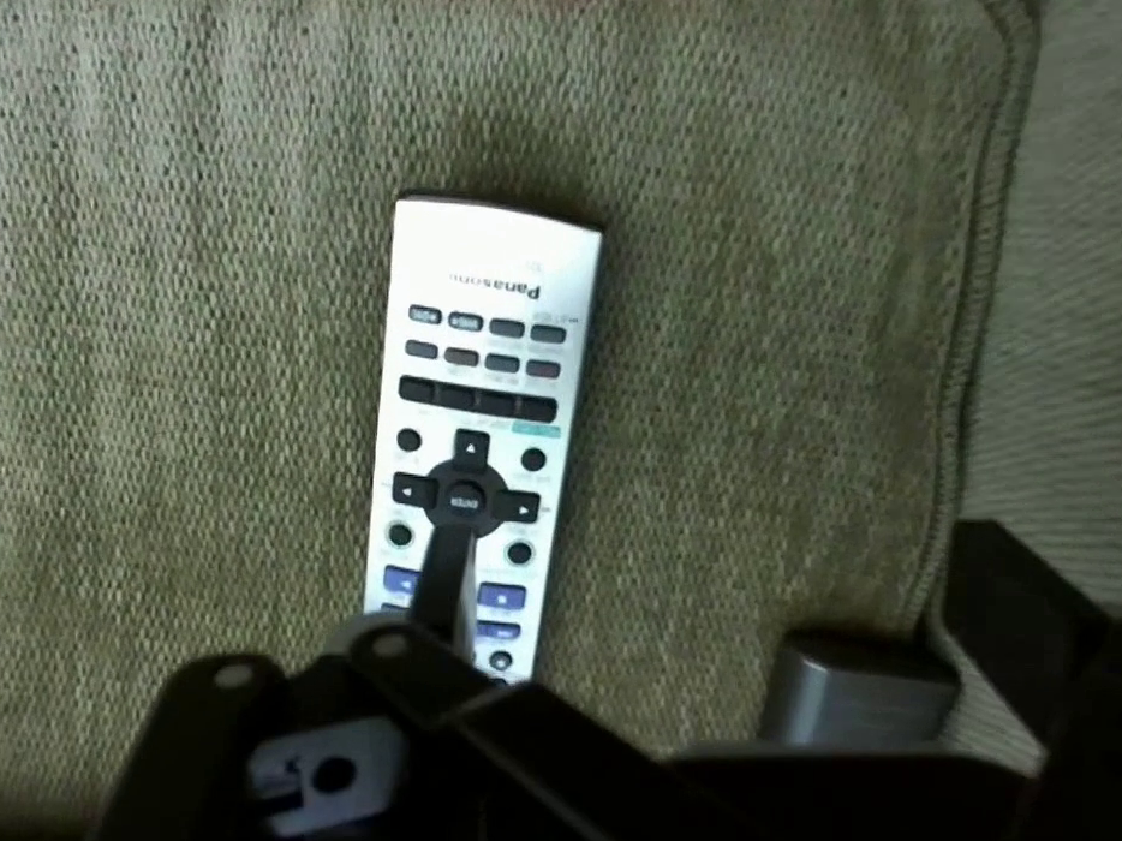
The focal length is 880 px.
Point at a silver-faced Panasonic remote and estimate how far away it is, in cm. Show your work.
Location: (493, 266)
Endpoints: (378, 425), (567, 452)
Size in pixels = √((567 − 378)² + (452 − 425)²) = 191 px
Actual size ≈ 5.0 cm
Depth = focal length × actual size / size in pixels = 880 × 5.0 / 191 = 23.0 cm
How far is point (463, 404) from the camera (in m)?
0.227
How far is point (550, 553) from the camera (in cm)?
24.5
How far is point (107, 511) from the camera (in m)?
0.265
